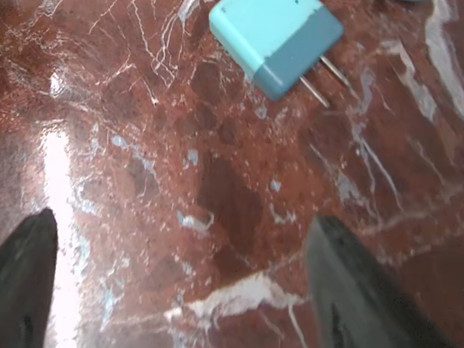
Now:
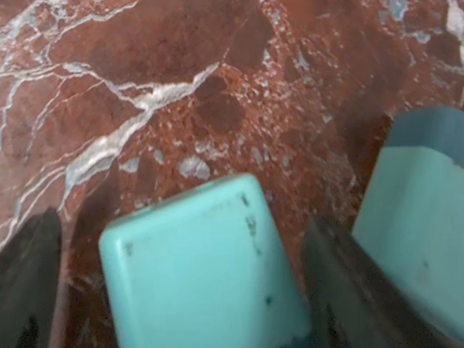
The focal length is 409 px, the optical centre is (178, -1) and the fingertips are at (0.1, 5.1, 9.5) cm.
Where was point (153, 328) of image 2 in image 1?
[248, 32]
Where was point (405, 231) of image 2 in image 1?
out of view
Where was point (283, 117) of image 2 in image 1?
out of view
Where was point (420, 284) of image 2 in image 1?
out of view
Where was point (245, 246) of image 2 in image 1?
out of view
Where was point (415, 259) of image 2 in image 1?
out of view
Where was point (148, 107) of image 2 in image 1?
out of view
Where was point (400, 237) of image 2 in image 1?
out of view
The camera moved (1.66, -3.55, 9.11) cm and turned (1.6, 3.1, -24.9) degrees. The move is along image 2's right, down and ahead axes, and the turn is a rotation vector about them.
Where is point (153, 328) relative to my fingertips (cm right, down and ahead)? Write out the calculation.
Same point in image 1: (248, 32)
Lens distortion: small
Corrected for the turn = (248, 32) rotated by (-1.6, -3.1, 24.9) degrees = (204, 65)
Disparity in y = 65 - 328 = -263 px
Pixels from centre = 65 - (-1) = 66 px
Depth = (focal length * move down - pixels from centre * move ahead) / disparity = (409 * (-3.55) - 66 * 9.11) / (-263) = (-1451.95 - 601.26) / (-263) = -2053.21 / (-263) = 7.8 cm
Right of the camera ≈ -0.5 cm
Down from the camera ≈ 5.8 cm
Offset = (right, down, depth) - fingertips = (-0.5, 5.8, 7.8) - (0.1, 5.1, 9.5) = (-0.6, 0.7, -1.7) cm
Between the fingers? yes
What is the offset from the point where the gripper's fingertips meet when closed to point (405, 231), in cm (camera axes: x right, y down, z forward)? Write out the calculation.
Same point in image 1: out of view, so can't triangulate
Depth by eye ≈ 9.8 cm
Right of the camera ≈ 5.5 cm
Down from the camera ≈ 5.2 cm
Offset = (right, down, depth) - fingertips = (5.5, 5.2, 9.8) - (0.1, 5.1, 9.5) = (5.4, 0.1, 0.3) cm
Between the fingers? no
